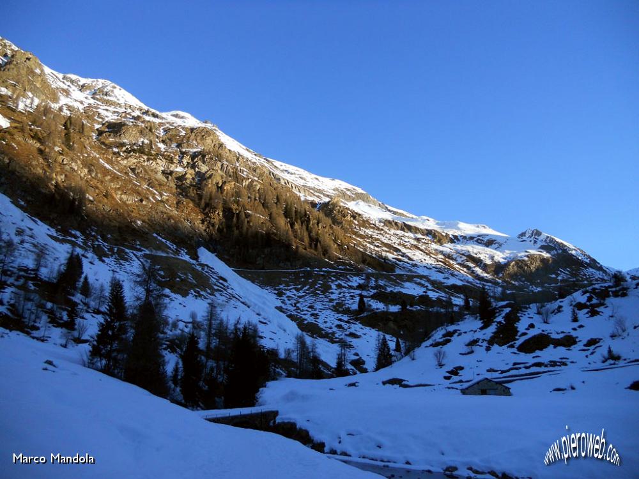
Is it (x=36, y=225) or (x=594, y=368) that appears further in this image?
(x=36, y=225)

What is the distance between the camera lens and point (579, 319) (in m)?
45.3

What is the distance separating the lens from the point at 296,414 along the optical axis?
25.9 metres

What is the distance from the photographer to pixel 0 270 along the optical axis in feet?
132

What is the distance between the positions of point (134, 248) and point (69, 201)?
50.3 feet

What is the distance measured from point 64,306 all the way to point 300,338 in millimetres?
34757

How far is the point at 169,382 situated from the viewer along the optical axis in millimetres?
36719

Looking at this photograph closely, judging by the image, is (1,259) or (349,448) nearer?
(349,448)

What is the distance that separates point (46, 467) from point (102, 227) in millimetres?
81531

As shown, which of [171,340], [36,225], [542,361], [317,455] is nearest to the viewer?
[317,455]

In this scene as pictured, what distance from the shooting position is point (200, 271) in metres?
79.0

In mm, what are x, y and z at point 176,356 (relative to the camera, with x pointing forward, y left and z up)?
(42656, 16594, -13490)

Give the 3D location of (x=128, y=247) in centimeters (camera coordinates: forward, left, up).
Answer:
(7506, 3896, -163)

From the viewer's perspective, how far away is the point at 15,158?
7556 cm

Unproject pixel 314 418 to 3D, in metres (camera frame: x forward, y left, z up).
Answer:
(23.72, 0.31, -11.53)

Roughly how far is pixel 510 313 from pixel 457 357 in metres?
11.9

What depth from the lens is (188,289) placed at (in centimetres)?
6588

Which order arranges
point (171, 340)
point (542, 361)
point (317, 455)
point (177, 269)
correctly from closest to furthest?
point (317, 455) → point (542, 361) → point (171, 340) → point (177, 269)

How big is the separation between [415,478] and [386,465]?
162 centimetres

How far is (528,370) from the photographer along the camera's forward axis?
36.8 meters

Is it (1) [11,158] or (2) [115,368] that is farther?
(1) [11,158]

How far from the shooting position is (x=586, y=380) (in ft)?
92.9

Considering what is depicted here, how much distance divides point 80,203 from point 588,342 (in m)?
88.2
